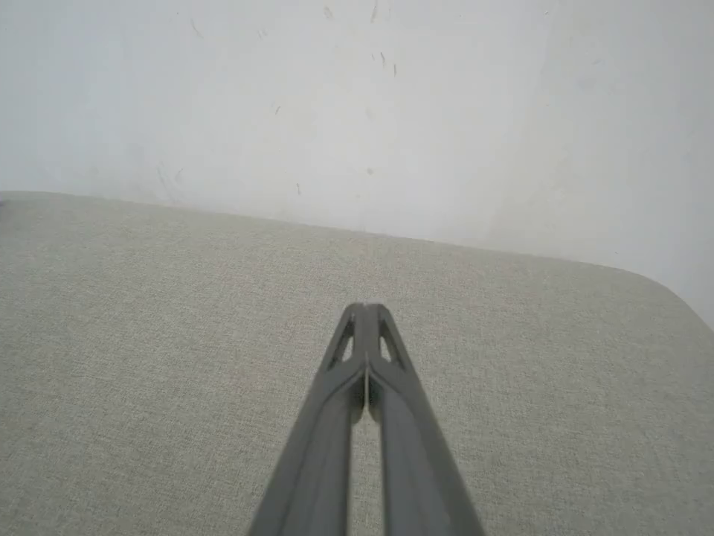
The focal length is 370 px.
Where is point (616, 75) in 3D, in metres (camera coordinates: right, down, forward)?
(0.349, -0.259, 0.469)

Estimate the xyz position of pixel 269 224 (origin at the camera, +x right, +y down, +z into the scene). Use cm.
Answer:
(-11.8, -5.9, 50.1)

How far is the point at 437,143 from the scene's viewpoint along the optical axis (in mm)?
563

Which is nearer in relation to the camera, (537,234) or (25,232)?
(25,232)

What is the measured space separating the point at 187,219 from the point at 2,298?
21.2cm

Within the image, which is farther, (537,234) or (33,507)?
(537,234)

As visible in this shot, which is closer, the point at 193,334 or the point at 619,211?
the point at 193,334

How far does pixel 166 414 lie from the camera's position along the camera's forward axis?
25.1 centimetres

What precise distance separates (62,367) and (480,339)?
1.102 feet

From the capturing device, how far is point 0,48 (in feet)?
1.968

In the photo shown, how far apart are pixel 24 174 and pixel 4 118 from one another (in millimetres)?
115

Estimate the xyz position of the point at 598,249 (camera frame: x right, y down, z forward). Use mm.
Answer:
(415, -31, 611)

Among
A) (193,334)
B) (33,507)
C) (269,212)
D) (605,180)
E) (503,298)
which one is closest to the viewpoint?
(33,507)

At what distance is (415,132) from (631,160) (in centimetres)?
32.5

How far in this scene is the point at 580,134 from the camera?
51.8cm

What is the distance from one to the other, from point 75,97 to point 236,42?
0.326m

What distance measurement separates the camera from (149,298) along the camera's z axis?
34.2 centimetres

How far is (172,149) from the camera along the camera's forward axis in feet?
2.142

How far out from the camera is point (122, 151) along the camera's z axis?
0.674 m

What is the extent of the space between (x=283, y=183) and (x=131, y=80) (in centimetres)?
29.2

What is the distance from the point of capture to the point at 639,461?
24.2cm

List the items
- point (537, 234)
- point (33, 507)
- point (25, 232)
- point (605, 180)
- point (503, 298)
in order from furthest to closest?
1. point (537, 234)
2. point (605, 180)
3. point (25, 232)
4. point (503, 298)
5. point (33, 507)

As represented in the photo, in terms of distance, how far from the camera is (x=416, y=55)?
1.646ft
